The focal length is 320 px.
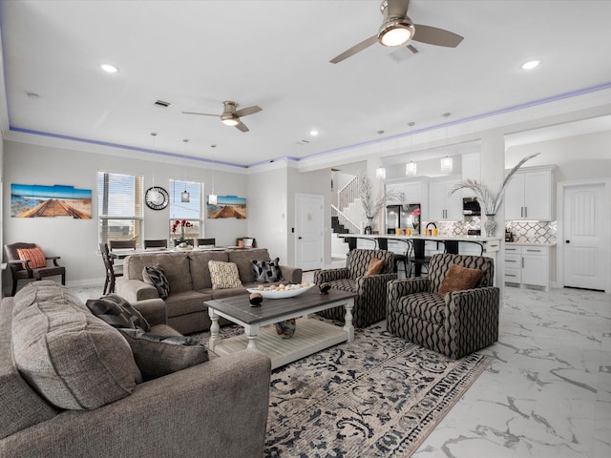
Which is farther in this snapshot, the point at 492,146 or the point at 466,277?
the point at 492,146

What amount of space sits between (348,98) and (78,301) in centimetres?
382

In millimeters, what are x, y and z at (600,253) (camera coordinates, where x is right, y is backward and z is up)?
(5092, -5582, -421)

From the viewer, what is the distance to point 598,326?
374 centimetres

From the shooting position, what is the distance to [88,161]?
21.1ft

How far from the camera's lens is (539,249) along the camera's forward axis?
5895 mm

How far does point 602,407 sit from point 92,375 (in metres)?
2.95

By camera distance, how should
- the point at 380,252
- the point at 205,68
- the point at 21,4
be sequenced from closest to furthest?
the point at 21,4 < the point at 205,68 < the point at 380,252

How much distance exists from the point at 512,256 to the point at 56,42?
7.42m

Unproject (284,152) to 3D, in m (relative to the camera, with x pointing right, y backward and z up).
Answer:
(-0.49, -7.36, 1.75)

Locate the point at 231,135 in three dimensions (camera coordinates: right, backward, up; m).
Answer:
(-1.38, -6.01, 1.75)

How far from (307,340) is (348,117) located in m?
3.52

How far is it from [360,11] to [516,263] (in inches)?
220

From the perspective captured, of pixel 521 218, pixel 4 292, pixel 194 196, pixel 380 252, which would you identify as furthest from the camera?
pixel 194 196

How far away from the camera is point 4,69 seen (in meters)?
3.43

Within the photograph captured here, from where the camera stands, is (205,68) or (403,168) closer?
(205,68)

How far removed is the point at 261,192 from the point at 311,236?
5.84 feet

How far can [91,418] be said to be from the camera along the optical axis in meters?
1.03

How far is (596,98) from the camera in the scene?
13.3ft

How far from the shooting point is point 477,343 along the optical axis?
3.01 metres

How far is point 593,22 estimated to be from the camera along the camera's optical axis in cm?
272

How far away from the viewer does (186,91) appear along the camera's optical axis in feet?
13.4

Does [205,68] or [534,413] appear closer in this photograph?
[534,413]
